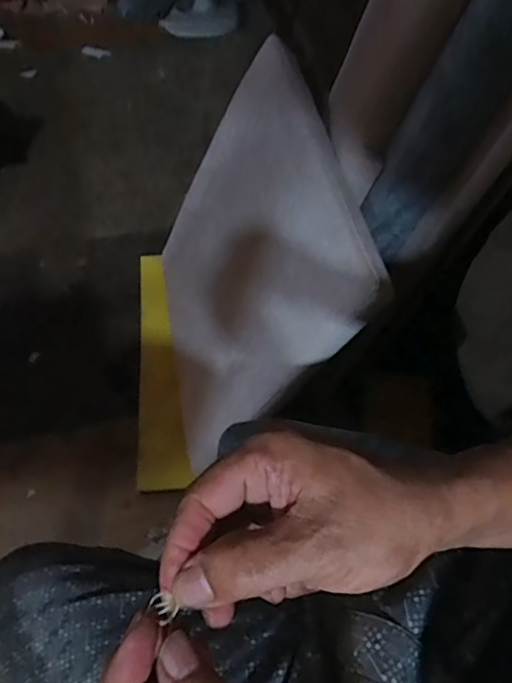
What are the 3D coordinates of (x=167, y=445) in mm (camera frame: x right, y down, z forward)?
(-207, 246, 1263)

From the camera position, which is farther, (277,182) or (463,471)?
(277,182)

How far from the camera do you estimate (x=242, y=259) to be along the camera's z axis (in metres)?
1.097

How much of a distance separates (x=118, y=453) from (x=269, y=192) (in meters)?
0.703

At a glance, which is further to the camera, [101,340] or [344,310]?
[101,340]

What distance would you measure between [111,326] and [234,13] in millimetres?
1663

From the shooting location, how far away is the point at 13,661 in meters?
0.417

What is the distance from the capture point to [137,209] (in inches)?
68.62

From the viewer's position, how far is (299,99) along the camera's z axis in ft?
3.308

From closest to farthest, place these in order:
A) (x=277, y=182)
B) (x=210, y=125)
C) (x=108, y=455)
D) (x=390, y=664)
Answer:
(x=390, y=664)
(x=277, y=182)
(x=108, y=455)
(x=210, y=125)

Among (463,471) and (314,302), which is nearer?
(463,471)

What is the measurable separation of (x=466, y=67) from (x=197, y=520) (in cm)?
88.0

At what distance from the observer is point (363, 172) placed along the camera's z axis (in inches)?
33.71

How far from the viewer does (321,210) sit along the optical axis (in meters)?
0.870

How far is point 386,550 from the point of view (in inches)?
8.71

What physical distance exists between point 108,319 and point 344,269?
3.098 ft

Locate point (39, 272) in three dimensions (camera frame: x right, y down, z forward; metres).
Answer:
(-0.624, -0.198, 1.549)

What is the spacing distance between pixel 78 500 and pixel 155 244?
0.746 metres

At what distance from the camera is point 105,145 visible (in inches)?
72.77

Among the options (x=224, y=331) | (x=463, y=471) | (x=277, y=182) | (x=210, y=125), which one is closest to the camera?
(x=463, y=471)

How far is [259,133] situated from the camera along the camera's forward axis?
3.627 ft

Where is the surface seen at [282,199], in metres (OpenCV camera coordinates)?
(0.049, -0.259, 0.984)

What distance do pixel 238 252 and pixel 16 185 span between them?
105.1 centimetres
